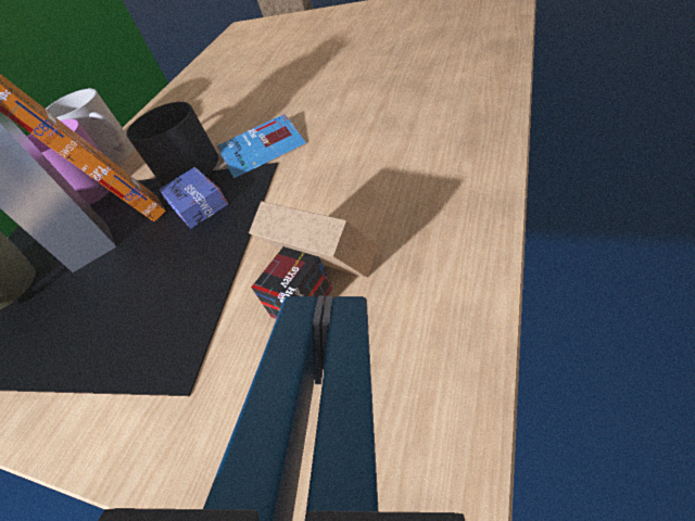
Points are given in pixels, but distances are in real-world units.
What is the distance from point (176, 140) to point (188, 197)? 3.3in
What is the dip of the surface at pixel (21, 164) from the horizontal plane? 90°
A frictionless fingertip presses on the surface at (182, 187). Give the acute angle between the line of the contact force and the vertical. 0°
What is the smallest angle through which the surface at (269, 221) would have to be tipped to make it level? 26°
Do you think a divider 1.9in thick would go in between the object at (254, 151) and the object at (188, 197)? no
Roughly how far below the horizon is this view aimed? 46°
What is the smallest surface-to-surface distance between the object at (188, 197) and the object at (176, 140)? 0.5in
